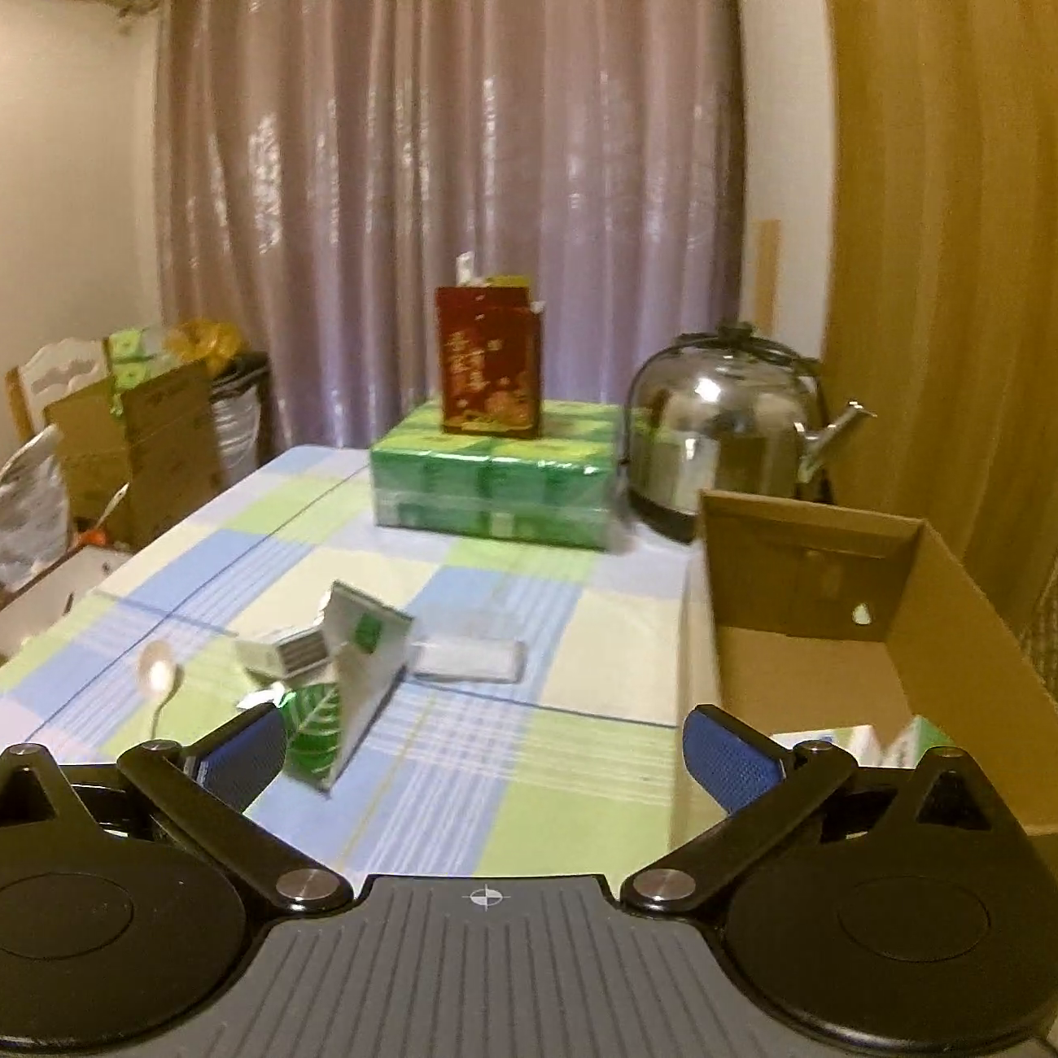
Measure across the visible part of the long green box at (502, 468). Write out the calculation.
Actual size ~ 26.2 cm
Opposite edges: (370, 458), (616, 477)
Size in pixels = sqrt((616 - 370)**2 + (477 - 458)**2) = 247 px
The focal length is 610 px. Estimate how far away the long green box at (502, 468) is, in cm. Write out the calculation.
Distance = focal length * actual size / size in pixels = 610 * 26.2 / 247 = 64.7 cm
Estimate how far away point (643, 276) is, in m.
1.386
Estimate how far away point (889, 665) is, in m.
0.447
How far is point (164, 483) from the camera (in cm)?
131.8
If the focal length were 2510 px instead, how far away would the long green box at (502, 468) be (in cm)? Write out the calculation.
Distance = focal length * actual size / size in pixels = 2510 * 26.2 / 247 = 266.2 cm
